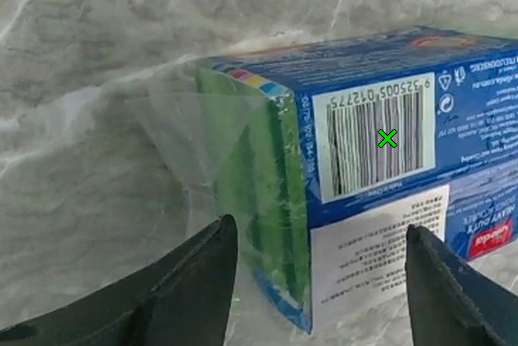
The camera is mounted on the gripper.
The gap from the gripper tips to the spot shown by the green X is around 3.2cm.
